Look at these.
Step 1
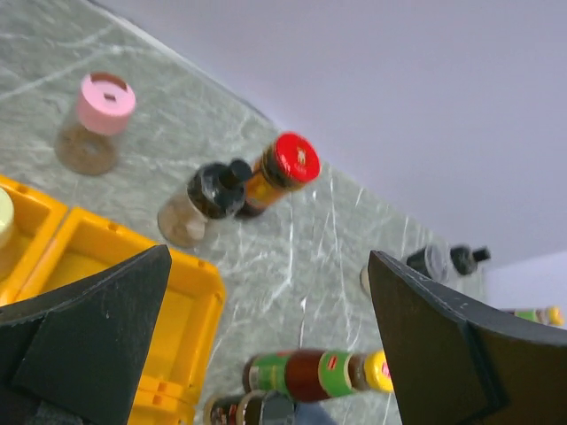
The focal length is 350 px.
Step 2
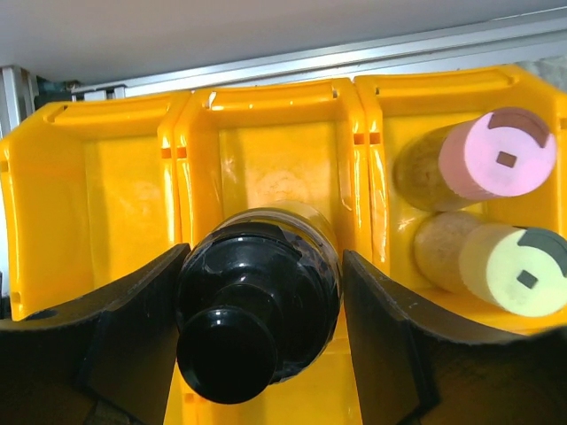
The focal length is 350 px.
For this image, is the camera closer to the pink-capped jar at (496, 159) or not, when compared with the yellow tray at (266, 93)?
yes
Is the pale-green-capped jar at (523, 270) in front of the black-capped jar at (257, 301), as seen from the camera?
no
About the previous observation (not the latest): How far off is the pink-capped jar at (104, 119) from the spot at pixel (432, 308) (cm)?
About 32.2 centimetres, straight-line.
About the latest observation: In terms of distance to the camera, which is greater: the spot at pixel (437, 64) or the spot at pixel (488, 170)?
The spot at pixel (437, 64), I'd say.
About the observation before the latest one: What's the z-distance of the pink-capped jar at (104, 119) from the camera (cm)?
I'd estimate 31.4 centimetres.
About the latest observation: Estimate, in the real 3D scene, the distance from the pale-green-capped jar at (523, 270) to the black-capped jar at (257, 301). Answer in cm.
Best guess: 15.2 centimetres.
